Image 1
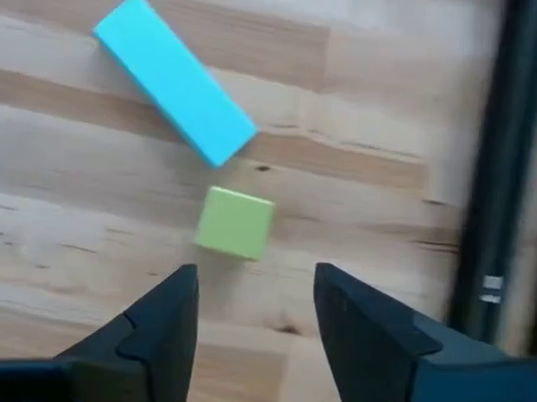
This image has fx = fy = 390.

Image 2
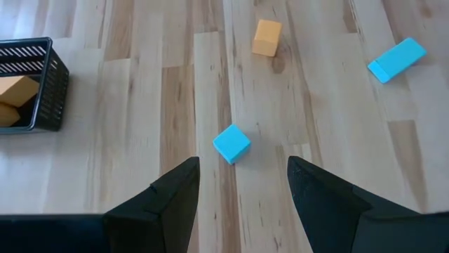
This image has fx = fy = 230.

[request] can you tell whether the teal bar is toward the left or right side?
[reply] right
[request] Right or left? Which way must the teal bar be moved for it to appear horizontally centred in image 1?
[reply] right
